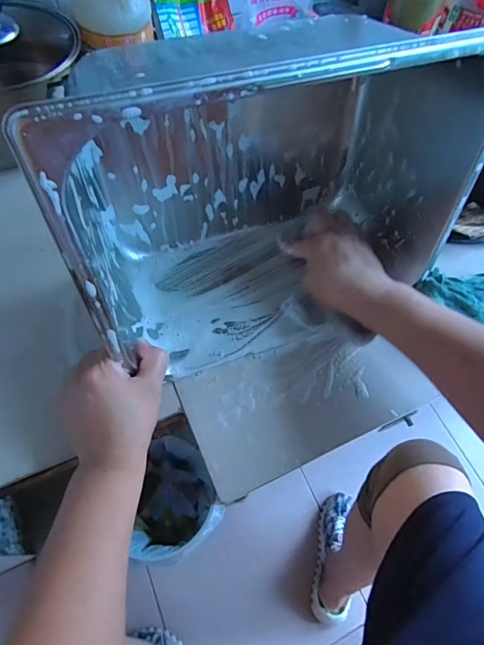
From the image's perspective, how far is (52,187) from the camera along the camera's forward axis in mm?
210

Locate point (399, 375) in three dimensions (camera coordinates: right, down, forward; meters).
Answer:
(0.159, 0.053, 0.413)

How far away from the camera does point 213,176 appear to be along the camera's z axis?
0.412 metres

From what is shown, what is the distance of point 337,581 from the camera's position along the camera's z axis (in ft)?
2.625

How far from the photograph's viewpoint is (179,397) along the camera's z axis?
0.390m

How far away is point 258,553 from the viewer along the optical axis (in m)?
0.949

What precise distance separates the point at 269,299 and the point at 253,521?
722 mm

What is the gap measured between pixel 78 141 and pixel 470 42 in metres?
0.229

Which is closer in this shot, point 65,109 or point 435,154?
point 65,109

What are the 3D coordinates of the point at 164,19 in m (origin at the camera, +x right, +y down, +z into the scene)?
(-0.097, -0.380, 0.504)

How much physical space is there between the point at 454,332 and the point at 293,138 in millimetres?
243

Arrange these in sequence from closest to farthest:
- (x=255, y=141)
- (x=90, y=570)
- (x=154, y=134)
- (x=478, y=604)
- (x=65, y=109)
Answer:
(x=65, y=109) → (x=90, y=570) → (x=154, y=134) → (x=255, y=141) → (x=478, y=604)

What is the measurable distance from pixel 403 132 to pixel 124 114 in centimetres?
27.9

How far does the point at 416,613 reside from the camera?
1.568ft

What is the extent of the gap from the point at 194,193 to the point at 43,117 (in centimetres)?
24.0

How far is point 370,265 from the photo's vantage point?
15.66 inches

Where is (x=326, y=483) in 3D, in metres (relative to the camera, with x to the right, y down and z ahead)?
(0.202, 0.380, 0.988)

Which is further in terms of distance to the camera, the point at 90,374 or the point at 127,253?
the point at 127,253

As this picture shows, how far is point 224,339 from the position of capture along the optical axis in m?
0.407

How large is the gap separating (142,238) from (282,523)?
79.1cm

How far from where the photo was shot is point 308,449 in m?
0.378

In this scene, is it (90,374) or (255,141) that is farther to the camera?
(255,141)

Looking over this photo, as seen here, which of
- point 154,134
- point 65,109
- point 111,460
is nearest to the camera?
point 65,109
